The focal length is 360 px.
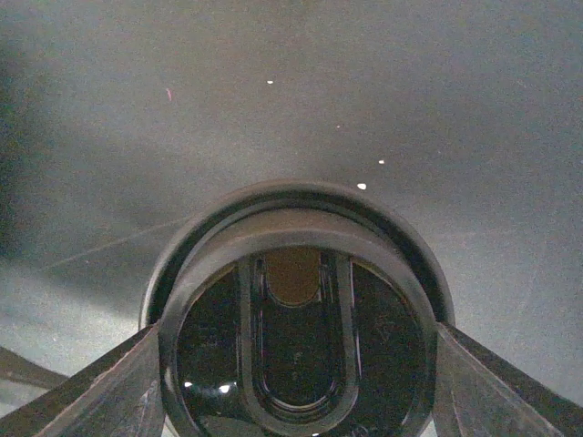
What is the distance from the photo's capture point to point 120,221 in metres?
0.221

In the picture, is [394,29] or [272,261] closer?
[272,261]

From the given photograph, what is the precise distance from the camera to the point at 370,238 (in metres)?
0.088

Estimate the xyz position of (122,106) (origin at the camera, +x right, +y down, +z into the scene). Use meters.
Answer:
(-0.101, -0.070, 0.217)

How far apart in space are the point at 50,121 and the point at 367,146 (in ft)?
0.645

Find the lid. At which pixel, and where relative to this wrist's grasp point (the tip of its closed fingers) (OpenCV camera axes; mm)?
(297, 346), offset (0, 2, 3)

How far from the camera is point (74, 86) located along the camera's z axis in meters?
0.219

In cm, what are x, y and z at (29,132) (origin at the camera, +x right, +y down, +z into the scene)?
(-16.4, -5.5, 22.4)

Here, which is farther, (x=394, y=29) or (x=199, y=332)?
(x=394, y=29)

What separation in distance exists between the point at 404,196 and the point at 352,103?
6.1cm

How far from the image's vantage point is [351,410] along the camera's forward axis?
0.092 meters

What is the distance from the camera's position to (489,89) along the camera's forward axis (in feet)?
0.641

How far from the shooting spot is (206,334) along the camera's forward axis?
0.296 feet

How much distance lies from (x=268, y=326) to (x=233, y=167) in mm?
131

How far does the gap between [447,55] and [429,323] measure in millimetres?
169

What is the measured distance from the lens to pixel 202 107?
0.212 meters

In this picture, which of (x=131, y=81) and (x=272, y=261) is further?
(x=131, y=81)

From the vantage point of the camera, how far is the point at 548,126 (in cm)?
19.3
